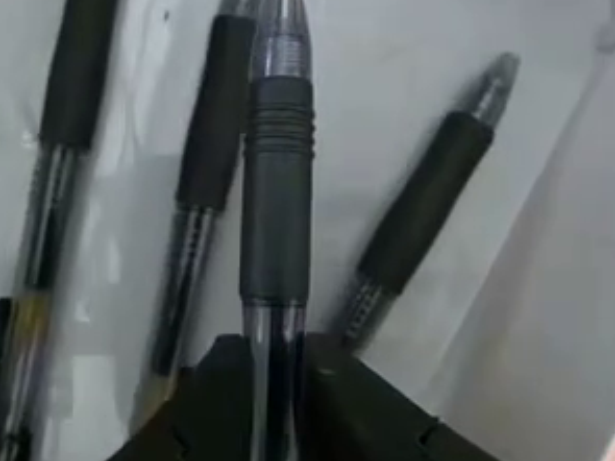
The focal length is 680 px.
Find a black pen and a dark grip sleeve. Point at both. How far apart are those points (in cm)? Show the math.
Black pen: pixel (5, 418), depth ≈ 14.3 cm
Dark grip sleeve: pixel (411, 222), depth ≈ 14.0 cm
Offset in the image plane ≈ 9.5 cm
Depth offset = 14.3 − 14.0 = 0.3 cm
Straight-line distance = √(offset in the image plane² + depth offset²) = √(9.5² + 0.3²) = 9.5 cm
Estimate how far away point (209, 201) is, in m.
0.141
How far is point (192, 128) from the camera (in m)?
0.141
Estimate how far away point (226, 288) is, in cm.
14.6
